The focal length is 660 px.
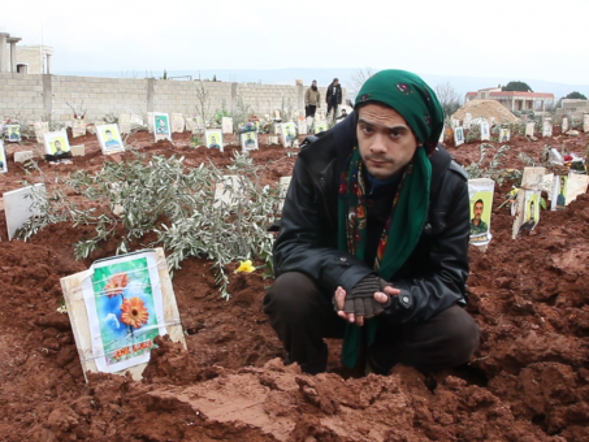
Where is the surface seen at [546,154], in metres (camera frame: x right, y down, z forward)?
(2.75, -0.73, 7.39)

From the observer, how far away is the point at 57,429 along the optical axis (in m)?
1.74

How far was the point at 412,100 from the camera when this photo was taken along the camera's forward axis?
6.90ft

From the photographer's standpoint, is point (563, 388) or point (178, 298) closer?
point (563, 388)

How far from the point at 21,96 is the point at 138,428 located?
51.1 feet

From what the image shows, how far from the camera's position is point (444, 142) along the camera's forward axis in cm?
1235

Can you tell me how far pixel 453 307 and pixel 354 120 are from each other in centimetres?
73

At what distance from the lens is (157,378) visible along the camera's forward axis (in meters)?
2.00

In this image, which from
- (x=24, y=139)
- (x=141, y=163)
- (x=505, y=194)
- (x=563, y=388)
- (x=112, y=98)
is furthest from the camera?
(x=112, y=98)

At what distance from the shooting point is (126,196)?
3.66 meters

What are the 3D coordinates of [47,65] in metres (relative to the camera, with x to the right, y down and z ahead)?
(-14.48, -9.11, 37.86)

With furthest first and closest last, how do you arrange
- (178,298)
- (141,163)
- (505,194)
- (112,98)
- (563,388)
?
(112,98), (505,194), (141,163), (178,298), (563,388)

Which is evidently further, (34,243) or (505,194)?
(505,194)

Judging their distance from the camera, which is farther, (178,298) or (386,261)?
(178,298)

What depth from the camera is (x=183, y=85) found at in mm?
18606

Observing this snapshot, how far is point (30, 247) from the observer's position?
12.0 ft

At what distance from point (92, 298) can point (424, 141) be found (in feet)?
4.19

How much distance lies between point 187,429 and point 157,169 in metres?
2.21

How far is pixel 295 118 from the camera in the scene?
15.5m

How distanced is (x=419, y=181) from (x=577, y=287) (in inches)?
41.0

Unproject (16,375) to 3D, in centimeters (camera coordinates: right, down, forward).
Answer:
(-104, 58, 241)

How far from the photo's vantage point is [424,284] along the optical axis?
2244 mm

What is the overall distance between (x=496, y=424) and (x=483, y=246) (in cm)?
190
